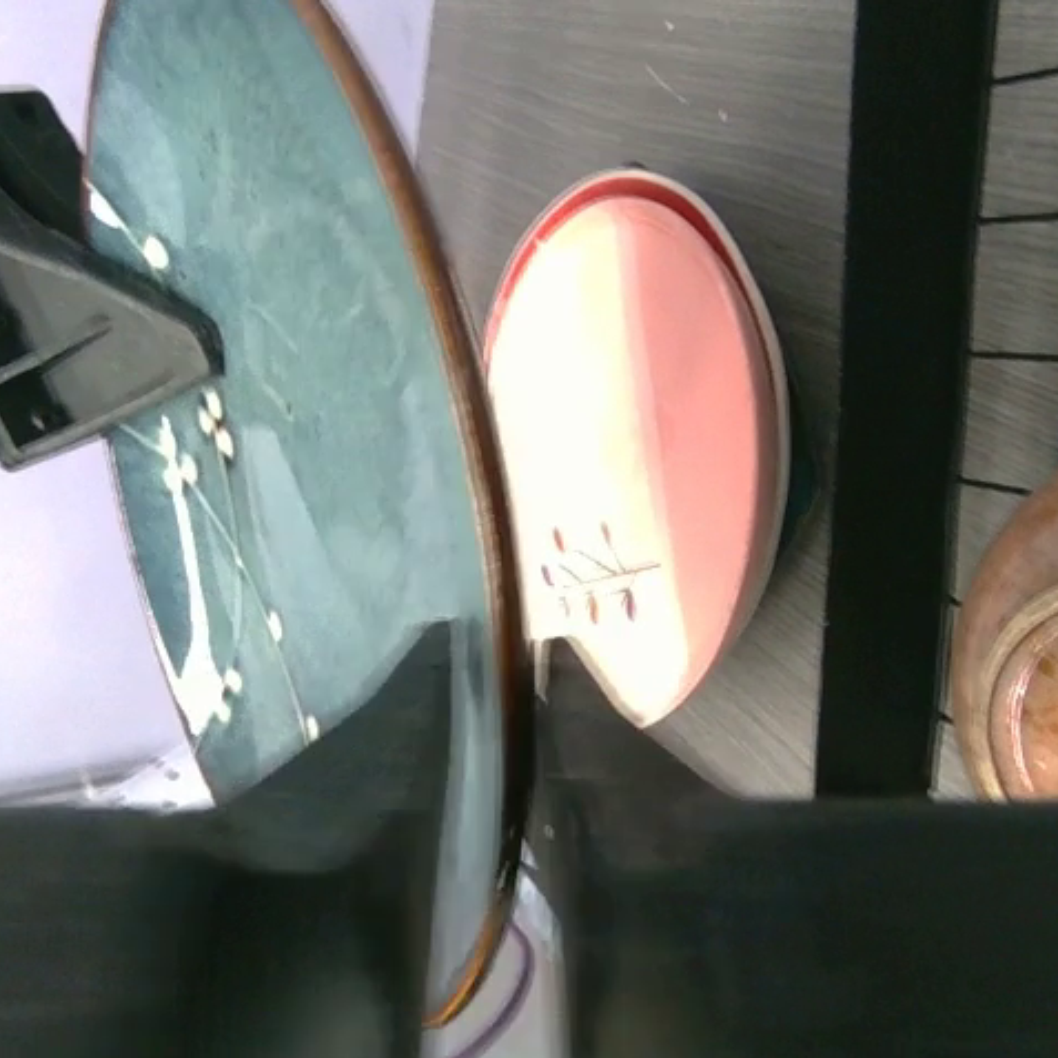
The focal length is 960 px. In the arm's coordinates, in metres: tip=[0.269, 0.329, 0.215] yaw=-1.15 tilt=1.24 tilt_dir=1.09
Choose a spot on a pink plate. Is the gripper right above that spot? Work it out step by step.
Pink plate: pixel (631, 342)
Spot straight below the gripper: (977, 602)
Error right in the picture ≈ -0.172 m
Error up in the picture ≈ 0.079 m
Picture right, in the arm's axes = (cos(yaw), sin(yaw)) = (cos(-1.15), sin(-1.15)) = (0.408, -0.913)
Picture up, in the arm's axes = (-sin(yaw), cos(yaw)) = (0.913, 0.408)
Move = error right × picture right + error up × picture up = -0.172 × (0.408, -0.913) + 0.079 × (0.913, 0.408) = (0.002, 0.189) m
Goal = tip + move = (0.269, 0.329) + (0.002, 0.189) = (0.271, 0.518) m
Length of the move = √(0.002² + 0.189²) = 0.189 m
Lined up (within 0.02 m)? 0.189 ≥ 0.02, so no
